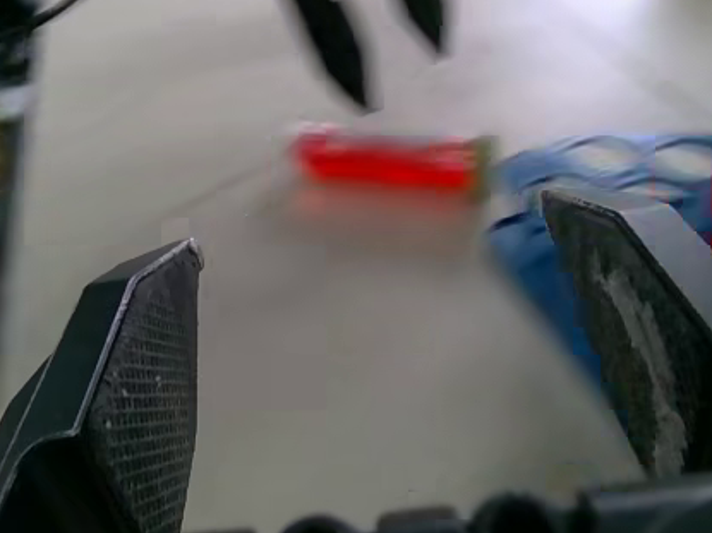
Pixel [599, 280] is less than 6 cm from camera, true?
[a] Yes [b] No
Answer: [b] No
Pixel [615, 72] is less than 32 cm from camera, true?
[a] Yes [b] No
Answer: [b] No
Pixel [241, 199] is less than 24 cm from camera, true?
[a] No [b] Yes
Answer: [a] No
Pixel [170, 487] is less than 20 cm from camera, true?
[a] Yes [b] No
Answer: [a] Yes
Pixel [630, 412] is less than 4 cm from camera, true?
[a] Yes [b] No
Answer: [b] No
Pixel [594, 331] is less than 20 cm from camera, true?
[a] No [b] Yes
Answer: [b] Yes
